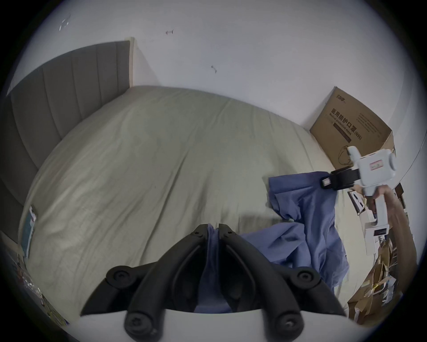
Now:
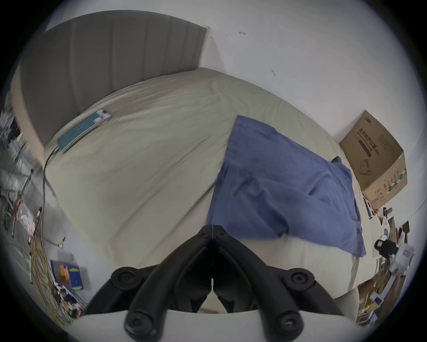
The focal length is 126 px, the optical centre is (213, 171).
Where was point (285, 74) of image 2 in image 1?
[228, 67]
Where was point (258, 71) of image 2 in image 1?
[196, 71]
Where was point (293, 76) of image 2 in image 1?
[240, 66]
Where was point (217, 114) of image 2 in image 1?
[107, 187]
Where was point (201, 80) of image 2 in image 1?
[117, 113]
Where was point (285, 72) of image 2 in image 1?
[229, 65]
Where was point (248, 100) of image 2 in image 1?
[167, 127]
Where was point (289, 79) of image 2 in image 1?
[234, 71]
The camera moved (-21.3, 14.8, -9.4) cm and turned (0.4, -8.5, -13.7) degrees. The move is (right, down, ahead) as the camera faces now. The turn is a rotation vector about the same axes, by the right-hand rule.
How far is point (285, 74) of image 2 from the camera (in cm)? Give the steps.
Same point in image 1: (228, 67)
Lens distortion: too large to triangulate
Depth by eye ≈ 68.5 cm
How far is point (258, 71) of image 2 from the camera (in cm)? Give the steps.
Same point in image 1: (196, 71)
Lens distortion: too large to triangulate
Depth by eye ≈ 74.3 cm
